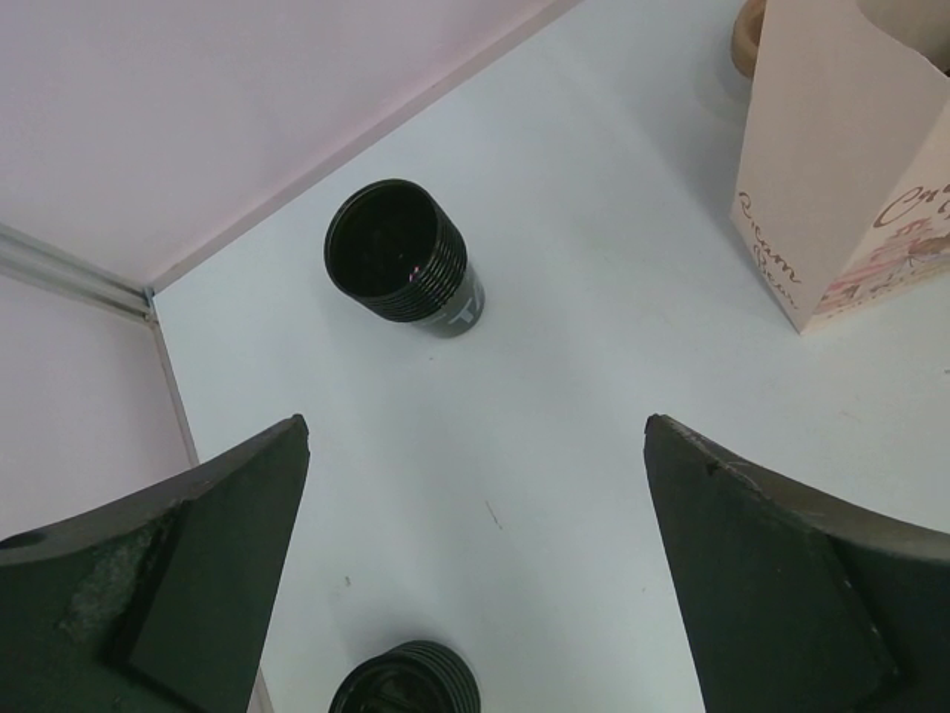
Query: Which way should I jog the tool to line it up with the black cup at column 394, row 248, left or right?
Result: left
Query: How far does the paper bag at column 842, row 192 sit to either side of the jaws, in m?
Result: right: 0.177
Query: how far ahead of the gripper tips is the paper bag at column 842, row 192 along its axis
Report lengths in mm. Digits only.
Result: 157
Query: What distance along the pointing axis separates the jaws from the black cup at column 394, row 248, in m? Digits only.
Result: 0.273
